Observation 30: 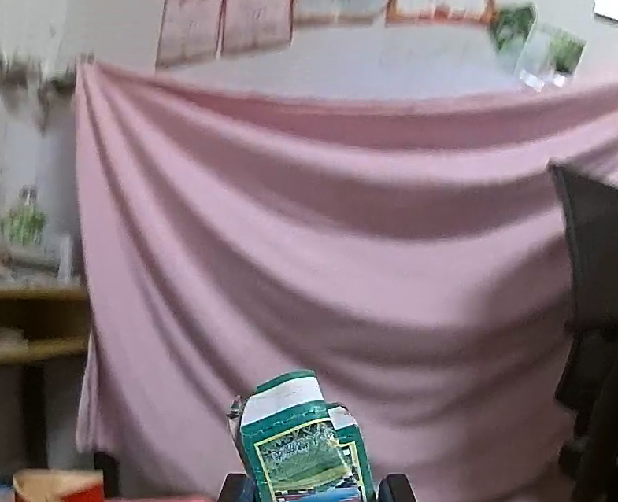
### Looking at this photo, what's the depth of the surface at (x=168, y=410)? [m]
1.05 m

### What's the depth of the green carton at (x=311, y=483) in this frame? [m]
0.10 m

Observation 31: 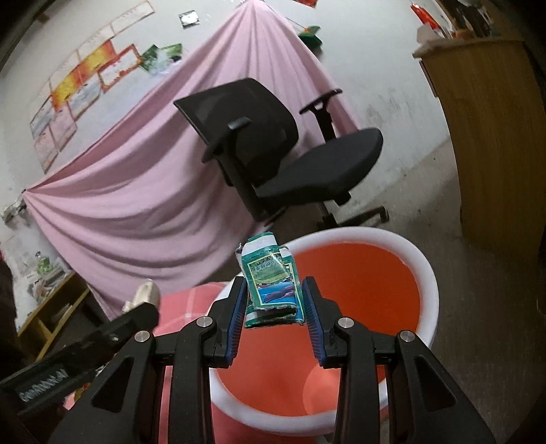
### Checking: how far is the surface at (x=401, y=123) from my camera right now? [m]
1.16 m

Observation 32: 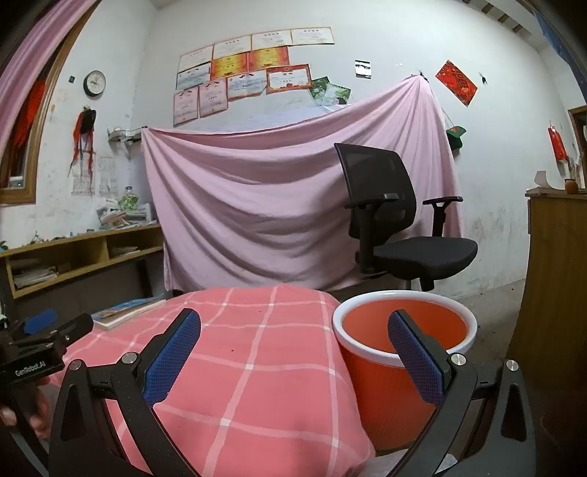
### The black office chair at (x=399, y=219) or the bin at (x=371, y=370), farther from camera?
the black office chair

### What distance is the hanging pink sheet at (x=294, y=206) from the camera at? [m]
1.19 m

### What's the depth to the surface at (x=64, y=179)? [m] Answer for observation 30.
1.35 m

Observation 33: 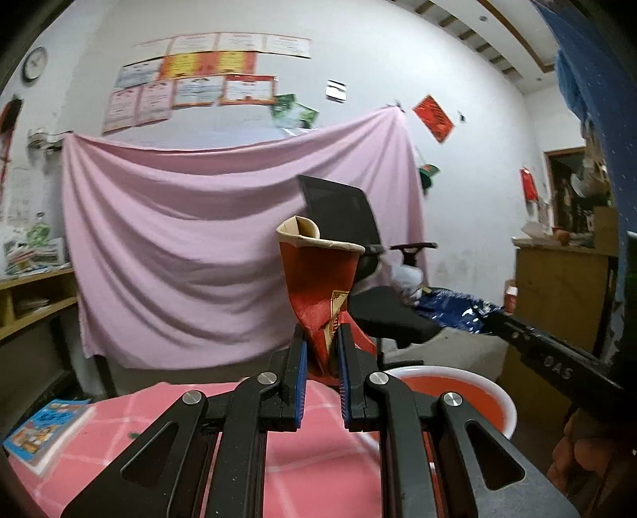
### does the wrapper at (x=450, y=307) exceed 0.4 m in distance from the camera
no

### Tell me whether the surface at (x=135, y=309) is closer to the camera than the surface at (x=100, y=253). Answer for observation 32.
yes

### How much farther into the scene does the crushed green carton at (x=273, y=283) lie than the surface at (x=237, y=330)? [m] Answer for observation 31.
0.03 m

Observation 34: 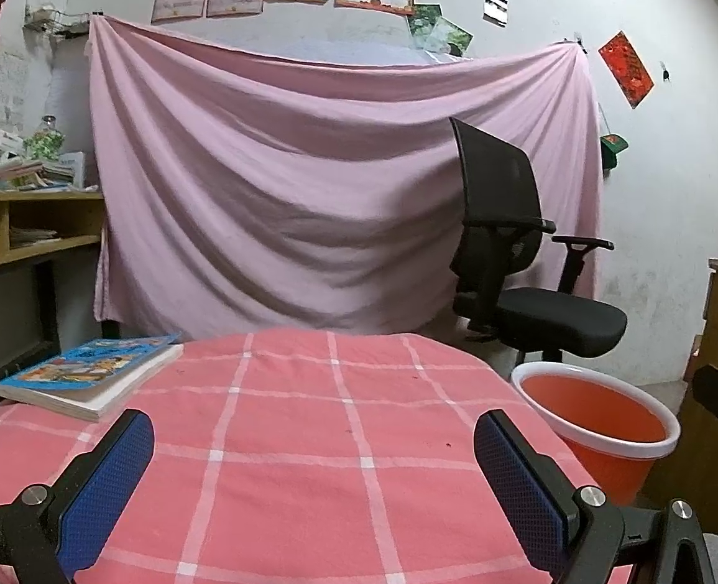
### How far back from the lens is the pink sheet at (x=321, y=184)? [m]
1.15 m

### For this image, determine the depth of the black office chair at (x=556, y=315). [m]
0.83 m

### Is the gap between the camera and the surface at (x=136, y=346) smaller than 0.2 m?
no

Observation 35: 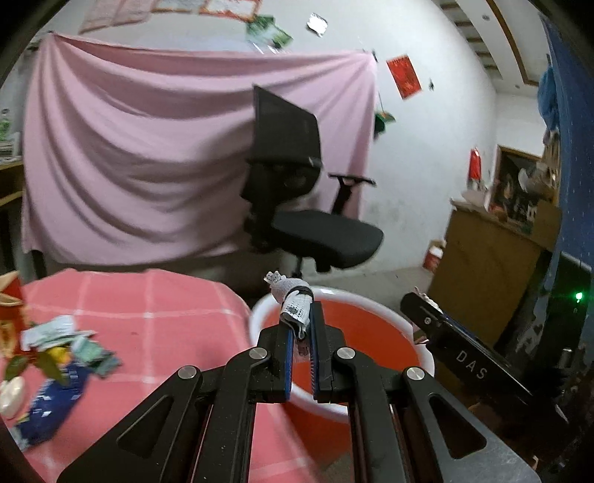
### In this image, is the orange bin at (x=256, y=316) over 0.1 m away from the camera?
yes

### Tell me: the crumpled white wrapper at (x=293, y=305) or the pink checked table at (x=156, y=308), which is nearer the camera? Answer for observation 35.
the crumpled white wrapper

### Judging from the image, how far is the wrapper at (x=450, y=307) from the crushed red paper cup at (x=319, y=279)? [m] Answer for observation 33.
0.13 m

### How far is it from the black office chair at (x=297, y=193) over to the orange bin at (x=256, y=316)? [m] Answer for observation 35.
0.83 m

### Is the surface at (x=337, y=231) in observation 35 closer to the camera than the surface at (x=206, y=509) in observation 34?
no

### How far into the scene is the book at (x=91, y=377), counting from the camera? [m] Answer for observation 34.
0.28 m

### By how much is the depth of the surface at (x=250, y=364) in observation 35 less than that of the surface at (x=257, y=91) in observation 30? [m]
1.17 m

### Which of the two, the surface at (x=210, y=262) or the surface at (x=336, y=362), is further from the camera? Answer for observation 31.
the surface at (x=210, y=262)

